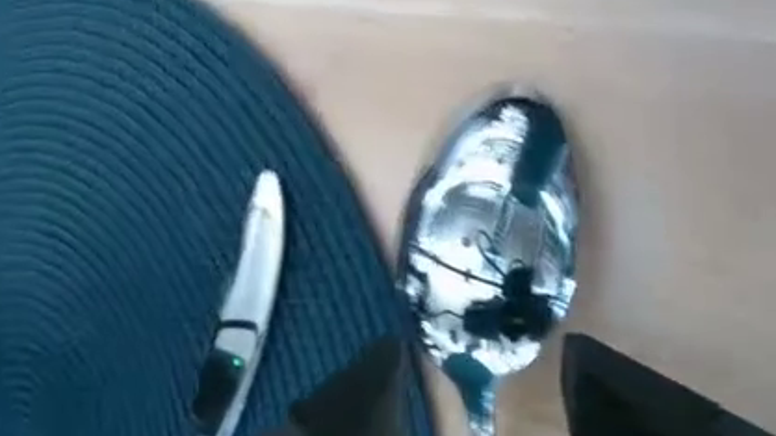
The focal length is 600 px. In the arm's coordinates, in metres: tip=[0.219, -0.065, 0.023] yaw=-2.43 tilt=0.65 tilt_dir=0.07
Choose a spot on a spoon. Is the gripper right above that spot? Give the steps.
Spoon: pixel (491, 258)
Spot straight below the gripper: (519, 353)
Offset right in the picture ~ -0.004 m
Offset up in the picture ~ 0.020 m
Picture right, in the arm's axes = (cos(yaw), sin(yaw)) = (cos(-2.43), sin(-2.43)) = (-0.757, -0.653)
Picture up, in the arm's axes = (-sin(yaw), cos(yaw)) = (0.653, -0.757)
Move = offset right * picture right + offset up * picture up = -0.004 * (-0.757, -0.653) + 0.020 * (0.653, -0.757) = (0.016, -0.013) m
Goal = tip + move = (0.219, -0.065) + (0.016, -0.013) = (0.235, -0.078) m
Distance to move = sqrt(0.016**2 + (-0.013)**2) = 0.021 m
Lined up (within 0.02 m)? 0.021 >= 0.02, so no
